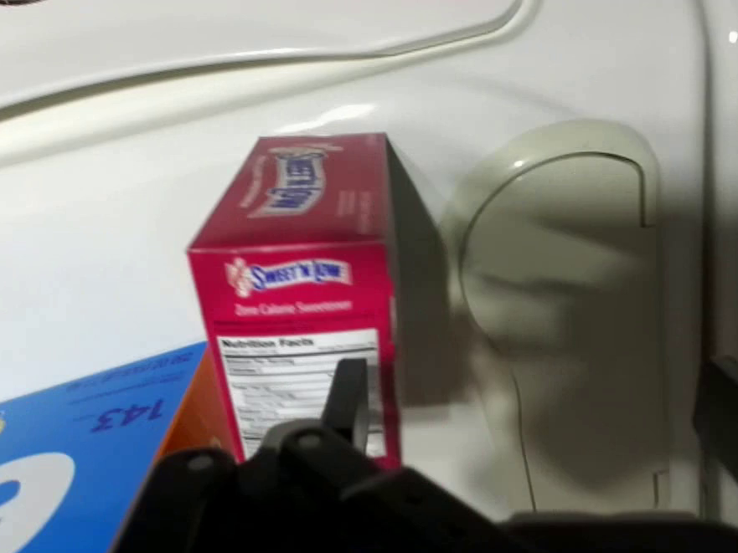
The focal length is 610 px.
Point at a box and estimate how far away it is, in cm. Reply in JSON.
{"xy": [290, 248], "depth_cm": 18.4}
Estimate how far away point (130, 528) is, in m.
0.092
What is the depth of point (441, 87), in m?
0.330
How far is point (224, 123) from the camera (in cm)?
33.5
